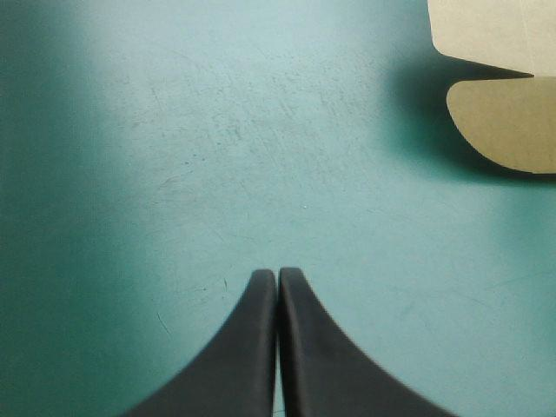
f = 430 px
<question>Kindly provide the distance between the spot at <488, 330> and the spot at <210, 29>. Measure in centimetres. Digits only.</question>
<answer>48.6</answer>
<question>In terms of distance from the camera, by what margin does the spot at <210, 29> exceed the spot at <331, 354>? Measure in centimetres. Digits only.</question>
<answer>51.4</answer>
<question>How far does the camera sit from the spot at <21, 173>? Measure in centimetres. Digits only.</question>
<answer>39.7</answer>
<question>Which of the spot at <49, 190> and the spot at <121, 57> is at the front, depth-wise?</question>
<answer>spot at <49, 190></answer>
